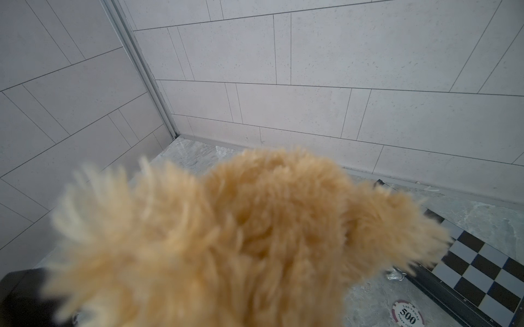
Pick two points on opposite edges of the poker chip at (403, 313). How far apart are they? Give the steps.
Actual size ≈ 4.4 cm
Endpoints: (391, 313), (420, 313)
Size in pixels = 420 − 391 = 29 px
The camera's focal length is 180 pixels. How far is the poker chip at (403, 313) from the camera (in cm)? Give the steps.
Distance = focal length × actual size ÷ size in pixels = 180 × 4.4 ÷ 29 = 27.3 cm
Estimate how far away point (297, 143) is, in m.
0.557
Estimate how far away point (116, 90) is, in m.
0.582
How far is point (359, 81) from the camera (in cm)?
38.6
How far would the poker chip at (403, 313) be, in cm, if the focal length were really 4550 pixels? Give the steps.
Distance = focal length × actual size ÷ size in pixels = 4550 × 4.4 ÷ 29 = 690.3 cm
